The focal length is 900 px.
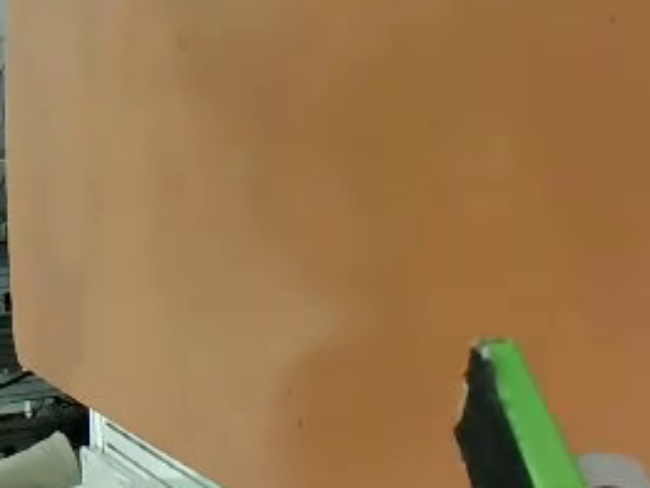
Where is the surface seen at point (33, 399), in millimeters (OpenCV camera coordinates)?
(-780, 434, 2340)

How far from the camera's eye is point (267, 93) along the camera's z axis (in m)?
0.645

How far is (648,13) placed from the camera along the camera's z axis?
0.380m

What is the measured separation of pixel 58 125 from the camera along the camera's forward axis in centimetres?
102.3

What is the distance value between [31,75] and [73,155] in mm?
190

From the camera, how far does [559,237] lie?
0.435 meters

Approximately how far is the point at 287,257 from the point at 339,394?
0.351 feet

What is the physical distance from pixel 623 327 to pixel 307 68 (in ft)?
0.959

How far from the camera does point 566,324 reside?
434mm

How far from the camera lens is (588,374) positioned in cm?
42.3

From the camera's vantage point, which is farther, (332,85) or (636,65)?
(332,85)

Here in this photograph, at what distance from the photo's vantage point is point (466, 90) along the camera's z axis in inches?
18.86

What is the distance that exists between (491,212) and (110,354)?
554mm

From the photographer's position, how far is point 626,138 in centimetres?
39.7

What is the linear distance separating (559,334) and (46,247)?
78.2 cm

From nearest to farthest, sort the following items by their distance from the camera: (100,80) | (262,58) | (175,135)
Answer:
1. (262,58)
2. (175,135)
3. (100,80)

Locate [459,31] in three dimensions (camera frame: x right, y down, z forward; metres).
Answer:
(0.075, -0.115, 0.480)

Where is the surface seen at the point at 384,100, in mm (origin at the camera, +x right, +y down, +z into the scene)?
(37, -85, 538)

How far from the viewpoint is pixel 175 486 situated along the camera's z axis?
3.262 ft

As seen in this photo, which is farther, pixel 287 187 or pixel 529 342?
pixel 287 187

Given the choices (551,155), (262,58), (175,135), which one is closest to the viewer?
(551,155)

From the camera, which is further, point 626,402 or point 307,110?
point 307,110

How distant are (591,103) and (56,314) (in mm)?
800
